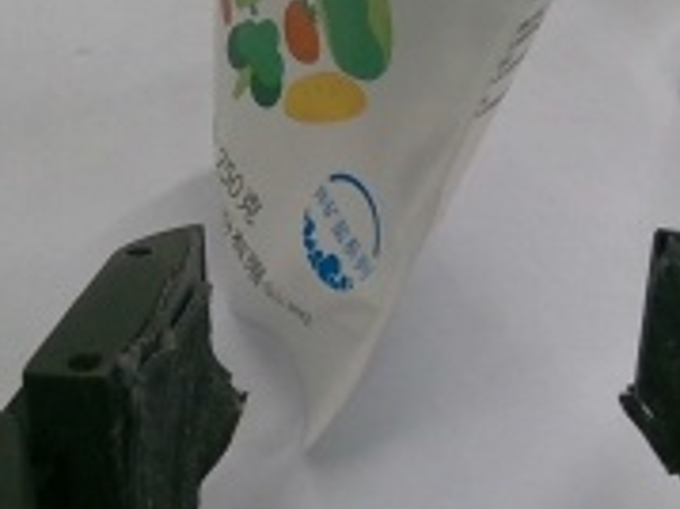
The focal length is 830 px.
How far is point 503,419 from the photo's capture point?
16.8 cm

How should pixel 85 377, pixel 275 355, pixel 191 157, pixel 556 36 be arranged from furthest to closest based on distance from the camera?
pixel 556 36 → pixel 191 157 → pixel 275 355 → pixel 85 377

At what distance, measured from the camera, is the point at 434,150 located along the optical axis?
10.7 centimetres

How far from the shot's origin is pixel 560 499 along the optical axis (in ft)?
0.53

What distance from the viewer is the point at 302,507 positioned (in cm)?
14.8

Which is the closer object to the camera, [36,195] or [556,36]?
[36,195]

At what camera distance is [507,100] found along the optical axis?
22.0cm

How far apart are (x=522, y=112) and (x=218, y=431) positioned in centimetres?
14.6

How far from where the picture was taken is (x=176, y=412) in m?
0.08

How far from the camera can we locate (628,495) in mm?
166

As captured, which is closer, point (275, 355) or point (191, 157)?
point (275, 355)

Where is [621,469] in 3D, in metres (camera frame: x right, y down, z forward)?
(0.058, 0.044, 0.168)

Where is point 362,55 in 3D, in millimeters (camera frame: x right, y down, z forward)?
(3, -27, 112)

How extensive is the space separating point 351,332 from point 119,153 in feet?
0.25

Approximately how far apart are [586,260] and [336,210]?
92 millimetres

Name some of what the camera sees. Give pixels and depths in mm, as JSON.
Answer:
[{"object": "upright salt pouch", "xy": [396, 51], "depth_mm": 106}]

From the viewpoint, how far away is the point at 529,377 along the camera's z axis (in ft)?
0.57
